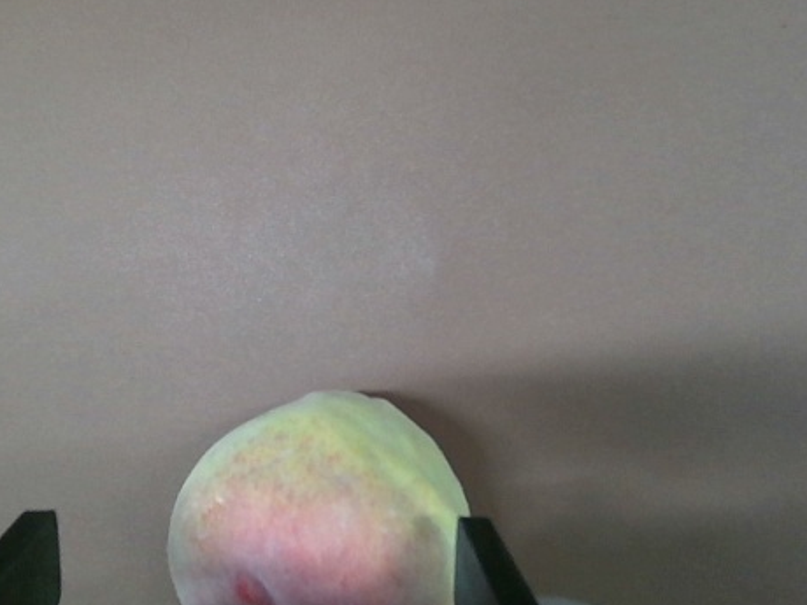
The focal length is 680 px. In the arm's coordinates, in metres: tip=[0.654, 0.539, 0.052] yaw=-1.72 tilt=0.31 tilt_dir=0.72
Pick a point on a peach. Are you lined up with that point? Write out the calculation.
Peach: pixel (313, 563)
Going straight down, the gripper lands at: (270, 523)
Offset right in the picture: about 0.011 m
Offset up in the picture: about -0.008 m
Picture right, in the arm's axes = (cos(yaw), sin(yaw)) = (cos(-1.72), sin(-1.72)) = (-0.149, -0.989)
Picture up, in the arm's axes = (-sin(yaw), cos(yaw)) = (0.989, -0.149)
Move = offset right * picture right + offset up * picture up = 0.011 * (-0.149, -0.989) + (-0.008) * (0.989, -0.149) = (-0.010, -0.010) m
Goal = tip + move = (0.654, 0.539) + (-0.010, -0.010) = (0.644, 0.529) m
Distance to move = sqrt((-0.010)^2 + (-0.010)^2) = 0.014 m
Lined up (within 0.02 m)? 0.014 < 0.02, so yes
